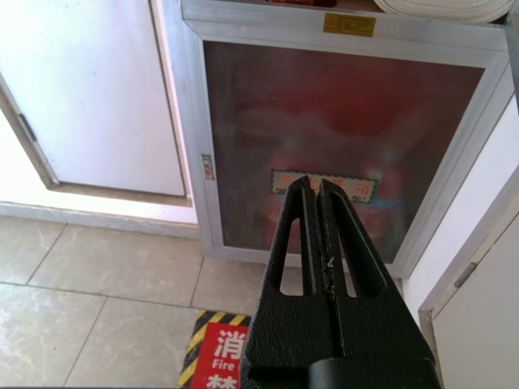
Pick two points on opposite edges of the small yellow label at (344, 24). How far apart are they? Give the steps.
Actual size ~ 9.3 cm
Edge pixels: (324, 22), (374, 27)
Size in pixels = sqrt((374 - 324)**2 + (27 - 22)**2) = 50 px
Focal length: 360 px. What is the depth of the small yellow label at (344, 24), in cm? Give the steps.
Depth = focal length * actual size / size in pixels = 360 * 9.3 / 50 = 67.0 cm
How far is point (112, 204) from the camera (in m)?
1.39
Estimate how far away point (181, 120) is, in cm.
85.1
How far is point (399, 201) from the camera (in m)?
0.97
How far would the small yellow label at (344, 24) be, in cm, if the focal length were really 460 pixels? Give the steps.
Depth = focal length * actual size / size in pixels = 460 * 9.3 / 50 = 85.6 cm
